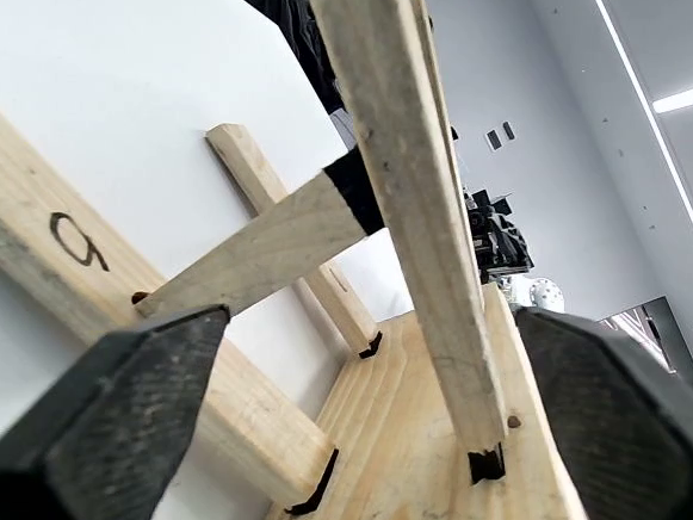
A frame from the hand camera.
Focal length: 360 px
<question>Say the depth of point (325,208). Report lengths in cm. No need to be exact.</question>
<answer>12 cm</answer>
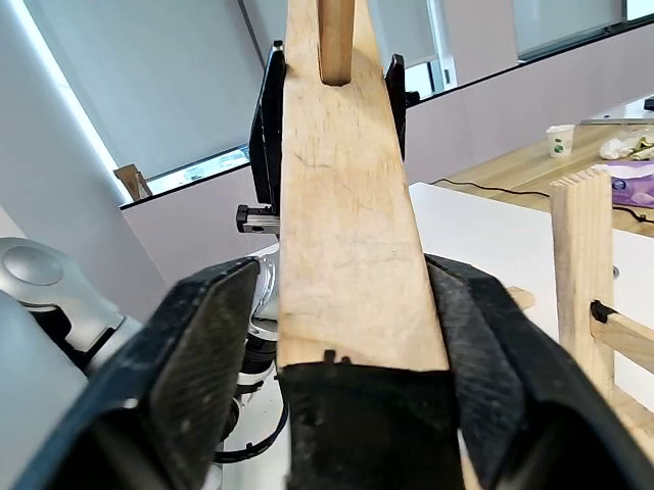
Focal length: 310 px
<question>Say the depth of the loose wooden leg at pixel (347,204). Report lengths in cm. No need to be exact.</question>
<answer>9 cm</answer>
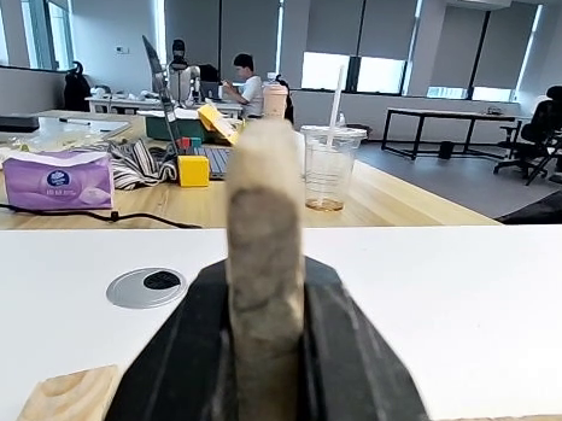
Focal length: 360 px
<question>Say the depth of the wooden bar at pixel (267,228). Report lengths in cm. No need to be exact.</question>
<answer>6 cm</answer>
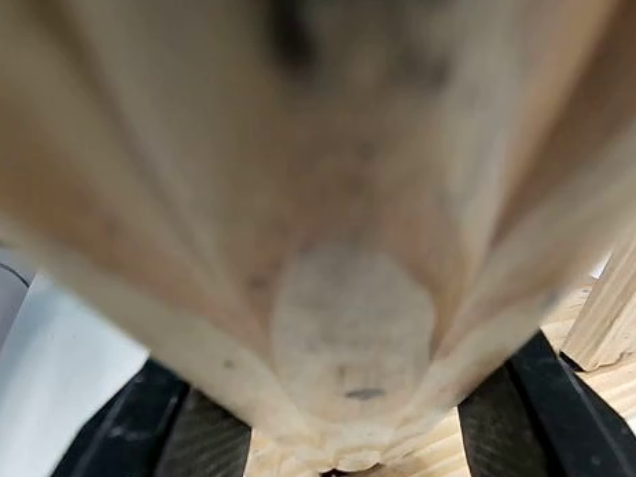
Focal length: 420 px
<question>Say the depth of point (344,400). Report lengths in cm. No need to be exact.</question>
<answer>6 cm</answer>
